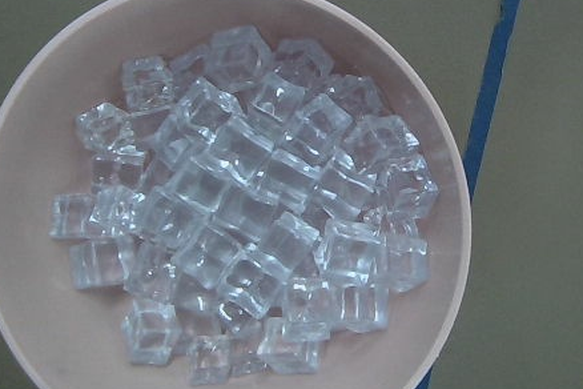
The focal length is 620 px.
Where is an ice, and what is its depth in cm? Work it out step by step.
Pixel: (152, 329)
Endpoints: (151, 301), (151, 364)
Apparent size = 364 - 301 = 63 px
Real size: about 2.9 cm
Distance from the camera = focal length * real size / apparent size = 620 * 2.9 / 63 = 28.5 cm
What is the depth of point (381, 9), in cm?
33.1
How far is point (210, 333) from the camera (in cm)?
30.2
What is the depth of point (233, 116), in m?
0.283
